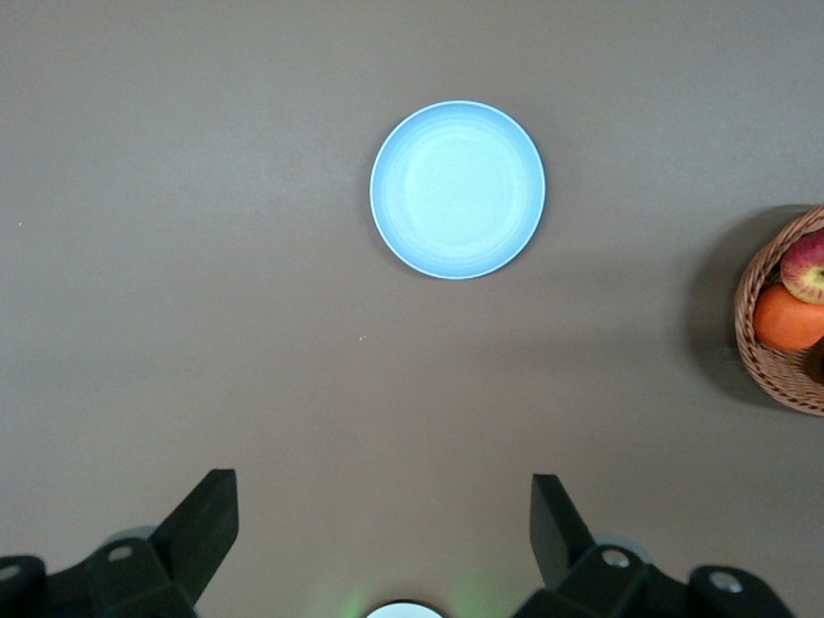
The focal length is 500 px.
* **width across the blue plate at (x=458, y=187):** 8 inches.
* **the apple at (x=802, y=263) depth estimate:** 19 inches.
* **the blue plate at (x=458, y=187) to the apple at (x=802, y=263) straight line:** 14 inches.
